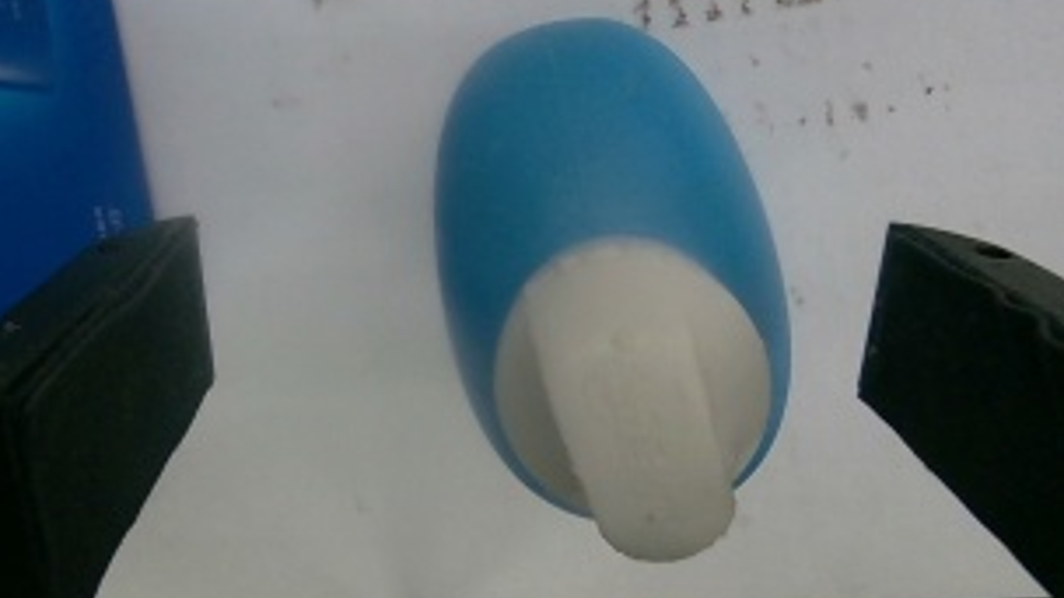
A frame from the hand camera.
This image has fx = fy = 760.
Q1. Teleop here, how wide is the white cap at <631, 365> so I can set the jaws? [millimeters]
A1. 32 mm

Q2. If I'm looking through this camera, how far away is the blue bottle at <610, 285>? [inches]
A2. 4 in

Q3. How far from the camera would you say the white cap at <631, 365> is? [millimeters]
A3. 82 mm

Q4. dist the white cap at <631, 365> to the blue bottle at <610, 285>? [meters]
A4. 0.01 m

